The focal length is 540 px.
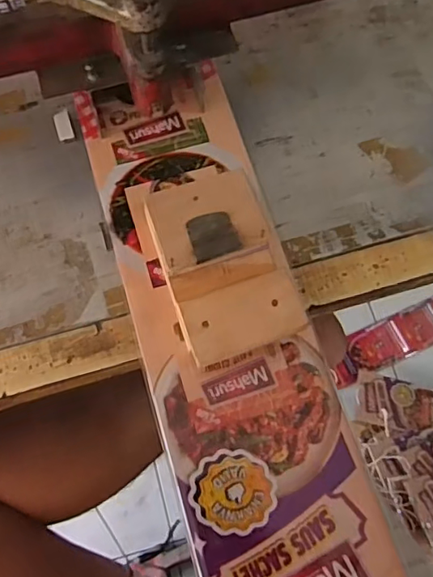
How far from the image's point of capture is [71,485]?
509 mm

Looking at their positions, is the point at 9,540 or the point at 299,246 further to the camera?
the point at 9,540

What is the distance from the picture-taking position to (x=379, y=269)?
421 mm

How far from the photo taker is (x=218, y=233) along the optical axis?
0.376 meters

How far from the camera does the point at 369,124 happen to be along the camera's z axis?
46.1 cm

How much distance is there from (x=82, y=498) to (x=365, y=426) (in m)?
0.861

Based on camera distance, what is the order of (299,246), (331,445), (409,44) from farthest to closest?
1. (409,44)
2. (299,246)
3. (331,445)

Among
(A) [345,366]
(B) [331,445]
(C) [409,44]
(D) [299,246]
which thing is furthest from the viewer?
(A) [345,366]

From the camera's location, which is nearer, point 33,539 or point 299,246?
point 299,246

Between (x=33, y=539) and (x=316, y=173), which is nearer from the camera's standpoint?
(x=316, y=173)

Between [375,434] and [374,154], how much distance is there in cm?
90.1

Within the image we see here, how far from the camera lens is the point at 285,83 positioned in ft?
1.534

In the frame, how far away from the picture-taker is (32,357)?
387 millimetres

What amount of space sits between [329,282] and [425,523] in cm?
87.0

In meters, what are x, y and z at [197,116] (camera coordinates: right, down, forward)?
(-0.016, -0.144, 0.454)

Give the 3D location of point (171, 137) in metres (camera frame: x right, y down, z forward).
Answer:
(-0.037, -0.124, 0.447)

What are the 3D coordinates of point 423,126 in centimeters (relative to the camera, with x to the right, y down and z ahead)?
(17.2, -13.5, 46.3)

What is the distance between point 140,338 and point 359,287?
0.171m

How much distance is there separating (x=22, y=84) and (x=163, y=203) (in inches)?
7.36

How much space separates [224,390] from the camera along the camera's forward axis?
1.243 ft

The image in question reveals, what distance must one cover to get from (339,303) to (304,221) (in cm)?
6.9

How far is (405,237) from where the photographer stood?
42.8cm

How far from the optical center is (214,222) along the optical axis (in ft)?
1.252
